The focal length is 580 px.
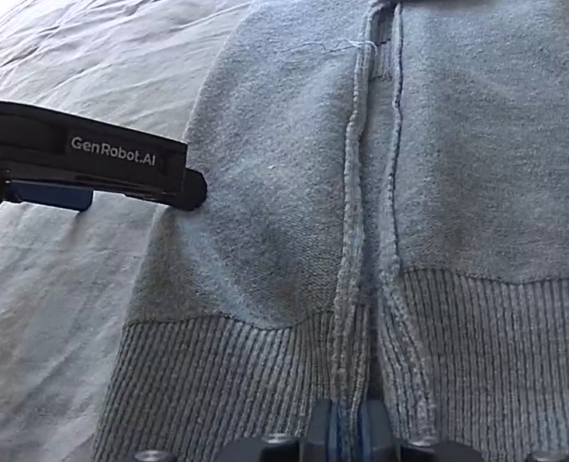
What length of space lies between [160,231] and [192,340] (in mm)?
80

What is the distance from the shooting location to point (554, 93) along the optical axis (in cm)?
23.8

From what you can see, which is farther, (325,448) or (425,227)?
(425,227)

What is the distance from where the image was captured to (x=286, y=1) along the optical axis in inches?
16.61

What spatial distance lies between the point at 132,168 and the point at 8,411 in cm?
12.2

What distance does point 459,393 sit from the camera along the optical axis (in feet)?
0.510

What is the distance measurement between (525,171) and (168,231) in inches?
5.90

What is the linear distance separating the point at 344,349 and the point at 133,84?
1.119 ft

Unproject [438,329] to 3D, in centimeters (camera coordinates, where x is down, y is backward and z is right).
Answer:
(3.0, -17.3, 4.8)

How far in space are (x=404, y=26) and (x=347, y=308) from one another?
0.719 ft

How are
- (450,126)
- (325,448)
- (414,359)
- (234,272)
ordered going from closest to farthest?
1. (325,448)
2. (414,359)
3. (234,272)
4. (450,126)

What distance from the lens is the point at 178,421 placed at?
16.3cm

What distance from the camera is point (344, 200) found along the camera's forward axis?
0.224 m

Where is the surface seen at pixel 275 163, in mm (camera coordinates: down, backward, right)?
(-31, -263, -4)

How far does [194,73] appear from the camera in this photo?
1.335ft

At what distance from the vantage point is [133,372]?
0.590 feet

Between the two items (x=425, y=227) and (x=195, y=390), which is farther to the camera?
(x=425, y=227)

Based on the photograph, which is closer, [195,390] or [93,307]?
[195,390]

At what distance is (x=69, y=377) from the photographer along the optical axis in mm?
227

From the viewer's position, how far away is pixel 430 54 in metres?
0.289

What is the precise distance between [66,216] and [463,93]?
8.97 inches

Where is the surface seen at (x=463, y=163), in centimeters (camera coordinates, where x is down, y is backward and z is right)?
(-2.8, -22.1, 7.0)

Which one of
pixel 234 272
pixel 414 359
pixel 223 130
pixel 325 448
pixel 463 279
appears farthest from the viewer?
pixel 223 130
